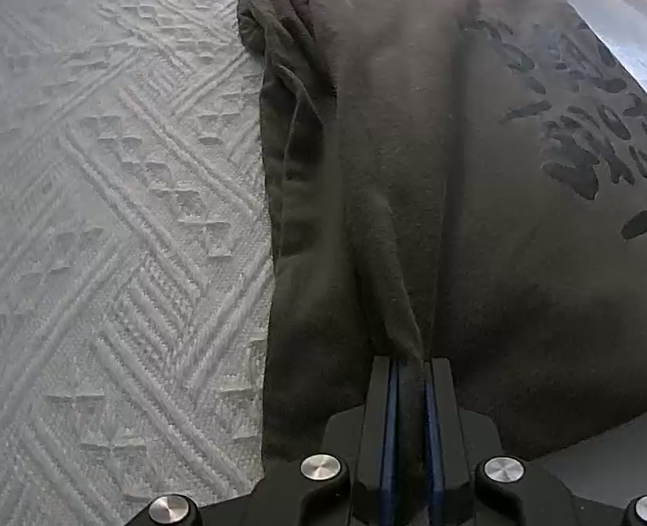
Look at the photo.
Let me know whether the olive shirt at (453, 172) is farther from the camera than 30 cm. no
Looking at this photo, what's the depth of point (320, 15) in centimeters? It's 19.5 cm away.
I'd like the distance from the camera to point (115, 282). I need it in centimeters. The depth is 13.6 cm.
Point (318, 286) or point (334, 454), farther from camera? Point (318, 286) is deeper.
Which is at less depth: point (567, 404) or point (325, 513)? Point (325, 513), it seems.
